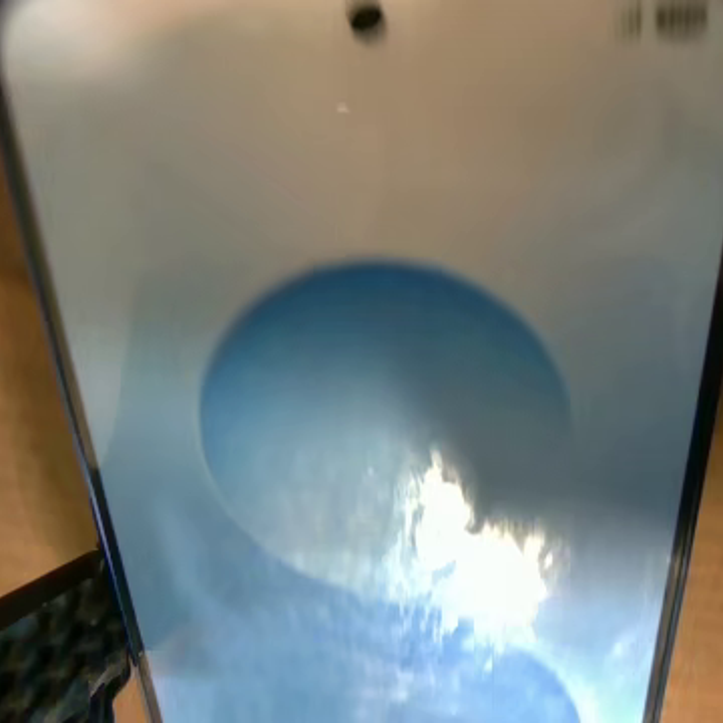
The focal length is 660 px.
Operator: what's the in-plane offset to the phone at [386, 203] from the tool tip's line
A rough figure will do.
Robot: Left by 1cm, then up by 6cm
